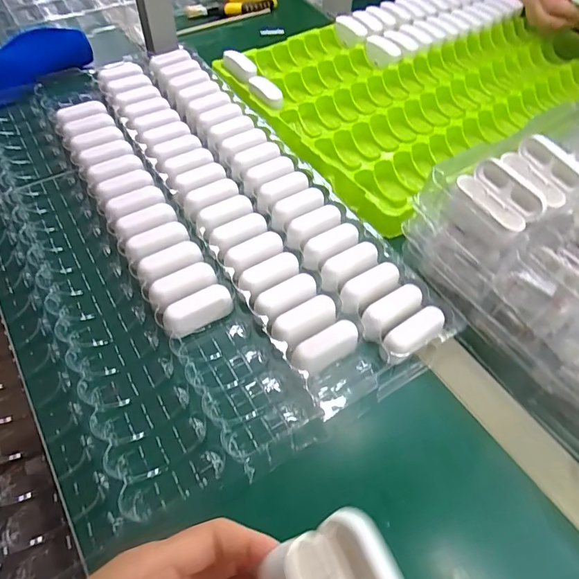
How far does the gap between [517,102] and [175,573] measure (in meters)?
0.665

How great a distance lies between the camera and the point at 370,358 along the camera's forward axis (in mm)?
372

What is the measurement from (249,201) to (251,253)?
0.251 ft

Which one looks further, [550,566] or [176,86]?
[176,86]

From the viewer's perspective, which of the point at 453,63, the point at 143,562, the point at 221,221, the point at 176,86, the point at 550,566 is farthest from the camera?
the point at 453,63

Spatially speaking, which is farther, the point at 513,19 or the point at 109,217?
the point at 513,19

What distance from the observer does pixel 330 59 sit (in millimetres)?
639

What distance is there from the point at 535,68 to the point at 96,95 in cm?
64.2

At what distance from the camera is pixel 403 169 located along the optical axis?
53.6 cm

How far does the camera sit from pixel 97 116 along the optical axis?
52.2 centimetres

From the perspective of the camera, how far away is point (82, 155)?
18.97 inches

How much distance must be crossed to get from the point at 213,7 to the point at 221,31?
1.71 inches

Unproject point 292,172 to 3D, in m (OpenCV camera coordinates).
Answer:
(0.004, -0.133, 0.479)

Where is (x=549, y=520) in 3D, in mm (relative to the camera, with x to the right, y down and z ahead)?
(199, 177, 324)

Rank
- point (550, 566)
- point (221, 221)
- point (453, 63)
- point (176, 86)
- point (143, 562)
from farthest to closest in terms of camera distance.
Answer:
1. point (453, 63)
2. point (176, 86)
3. point (221, 221)
4. point (550, 566)
5. point (143, 562)

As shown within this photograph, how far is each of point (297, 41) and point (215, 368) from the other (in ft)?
1.815

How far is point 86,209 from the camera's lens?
0.460m

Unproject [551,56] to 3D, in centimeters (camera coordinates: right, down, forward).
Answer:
(42.1, -37.5, 67.9)

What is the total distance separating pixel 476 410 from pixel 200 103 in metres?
0.476

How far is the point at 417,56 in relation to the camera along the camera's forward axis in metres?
0.640

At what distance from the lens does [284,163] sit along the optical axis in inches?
19.20

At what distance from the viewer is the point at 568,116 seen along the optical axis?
1.384 ft
